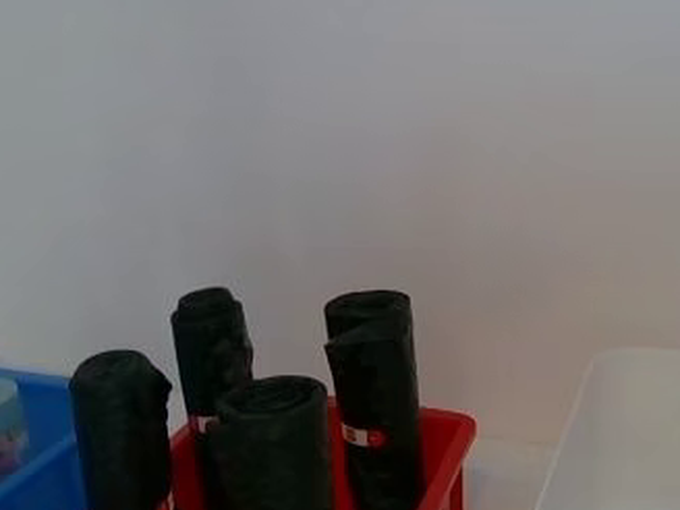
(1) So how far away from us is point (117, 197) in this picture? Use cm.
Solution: 68.2 cm.
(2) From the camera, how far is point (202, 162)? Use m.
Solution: 0.640 m.
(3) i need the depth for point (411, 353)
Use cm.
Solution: 44.3 cm.
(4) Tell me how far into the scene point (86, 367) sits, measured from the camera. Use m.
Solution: 0.386 m.
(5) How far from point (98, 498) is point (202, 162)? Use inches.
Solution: 12.2 in.
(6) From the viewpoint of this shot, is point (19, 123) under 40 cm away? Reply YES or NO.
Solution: NO.
